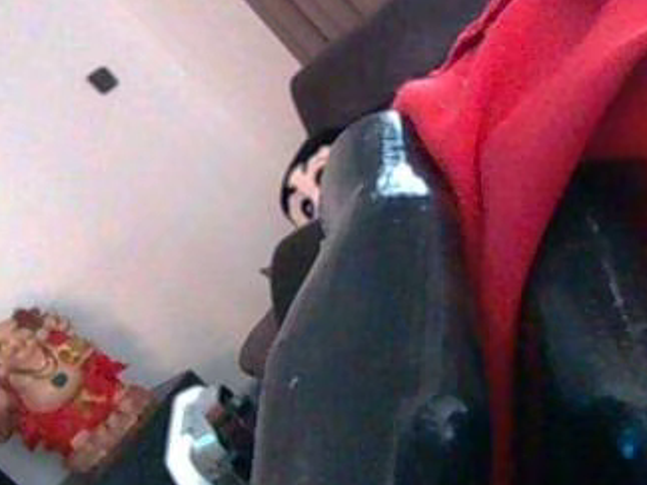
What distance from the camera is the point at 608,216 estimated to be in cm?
6.5

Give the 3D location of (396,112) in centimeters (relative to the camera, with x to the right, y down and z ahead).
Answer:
(0.8, -1.4, 8.4)

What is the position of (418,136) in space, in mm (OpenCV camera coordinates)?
(9, -11, 78)

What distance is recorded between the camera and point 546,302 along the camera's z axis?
60 mm

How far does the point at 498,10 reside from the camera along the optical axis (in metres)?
0.07

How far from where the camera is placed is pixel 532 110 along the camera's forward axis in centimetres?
6.8

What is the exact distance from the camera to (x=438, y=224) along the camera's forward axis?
6.4 cm

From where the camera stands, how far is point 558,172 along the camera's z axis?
0.06 metres

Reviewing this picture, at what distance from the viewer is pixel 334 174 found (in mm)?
80

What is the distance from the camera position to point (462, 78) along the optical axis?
7.9 centimetres

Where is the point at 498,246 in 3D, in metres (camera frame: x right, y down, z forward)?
(0.014, 0.000, 0.065)

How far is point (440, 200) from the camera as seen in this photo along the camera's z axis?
0.07 m

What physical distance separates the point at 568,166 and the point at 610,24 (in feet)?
0.05
